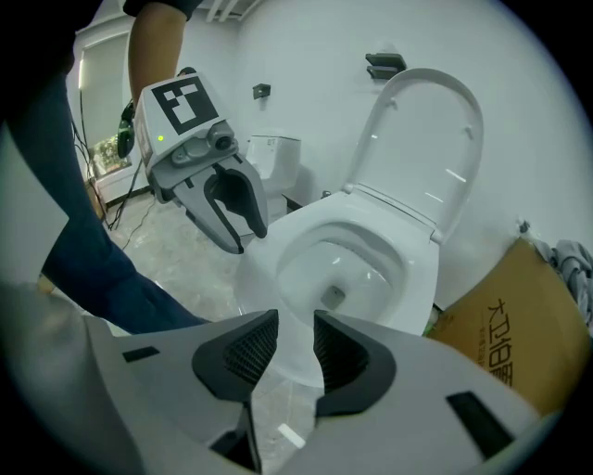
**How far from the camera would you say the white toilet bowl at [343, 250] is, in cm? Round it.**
45 cm

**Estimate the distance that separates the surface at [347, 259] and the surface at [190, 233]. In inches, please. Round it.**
41 in

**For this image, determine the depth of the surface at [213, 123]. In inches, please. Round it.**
4 in

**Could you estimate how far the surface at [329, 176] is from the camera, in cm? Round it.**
85 cm

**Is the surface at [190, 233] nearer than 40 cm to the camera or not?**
No

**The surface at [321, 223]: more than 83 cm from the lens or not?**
No

